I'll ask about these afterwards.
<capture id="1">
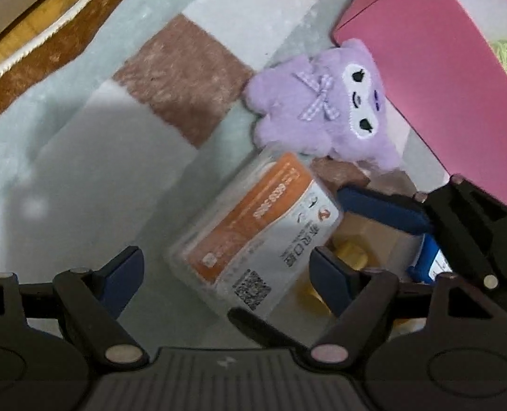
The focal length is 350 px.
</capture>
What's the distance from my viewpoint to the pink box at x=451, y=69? roughly 0.207 metres
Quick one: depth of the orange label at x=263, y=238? roughly 0.169 metres
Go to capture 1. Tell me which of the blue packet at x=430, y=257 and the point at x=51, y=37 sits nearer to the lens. the point at x=51, y=37
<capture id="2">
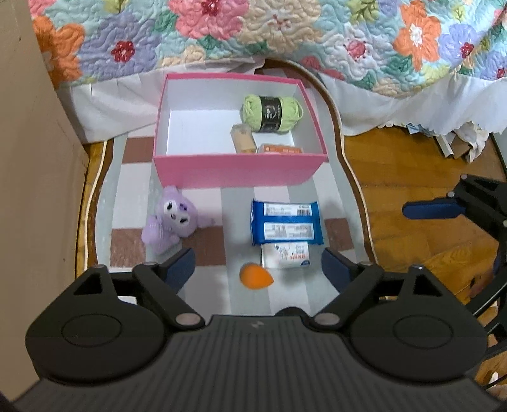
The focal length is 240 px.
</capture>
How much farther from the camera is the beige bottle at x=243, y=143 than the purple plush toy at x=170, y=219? roughly 0.099 metres
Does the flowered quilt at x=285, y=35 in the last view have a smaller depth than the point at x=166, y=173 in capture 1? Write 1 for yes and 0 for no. 0
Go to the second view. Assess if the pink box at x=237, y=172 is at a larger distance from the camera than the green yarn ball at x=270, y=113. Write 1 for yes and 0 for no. 0
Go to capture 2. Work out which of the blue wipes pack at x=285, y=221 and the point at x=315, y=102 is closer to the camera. the blue wipes pack at x=285, y=221
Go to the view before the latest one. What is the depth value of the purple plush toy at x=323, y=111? roughly 0.198 metres
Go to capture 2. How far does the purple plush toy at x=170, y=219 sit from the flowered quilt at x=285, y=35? roughly 0.385 metres
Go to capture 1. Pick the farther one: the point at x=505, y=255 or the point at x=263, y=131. the point at x=263, y=131
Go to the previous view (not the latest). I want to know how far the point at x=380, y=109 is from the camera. roughly 0.218 metres
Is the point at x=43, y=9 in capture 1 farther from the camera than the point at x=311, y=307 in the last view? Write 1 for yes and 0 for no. 0
